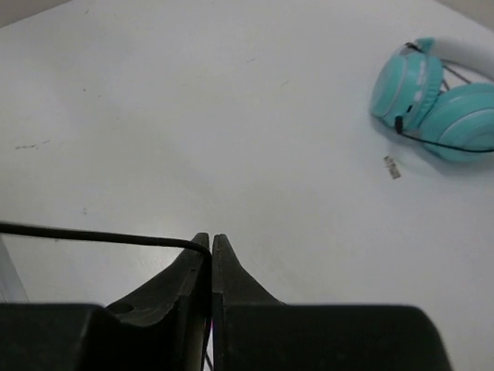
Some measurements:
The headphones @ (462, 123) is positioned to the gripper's right.
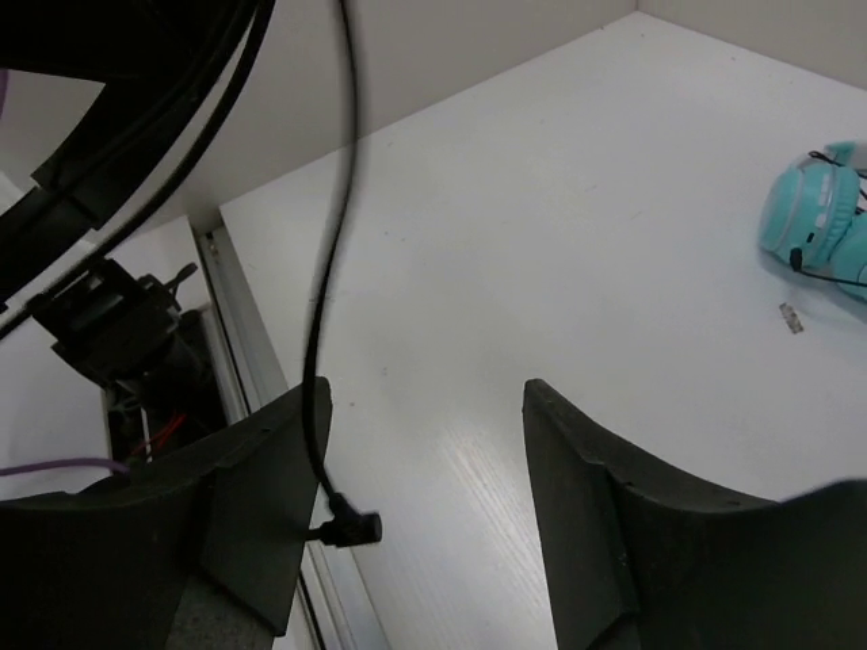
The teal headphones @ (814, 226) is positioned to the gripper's right.
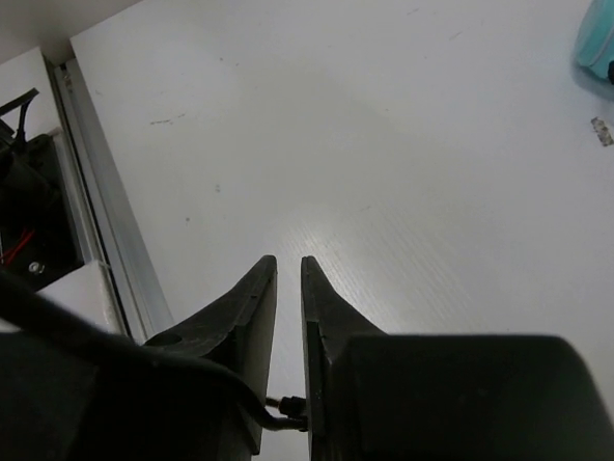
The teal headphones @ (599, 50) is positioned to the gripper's right.
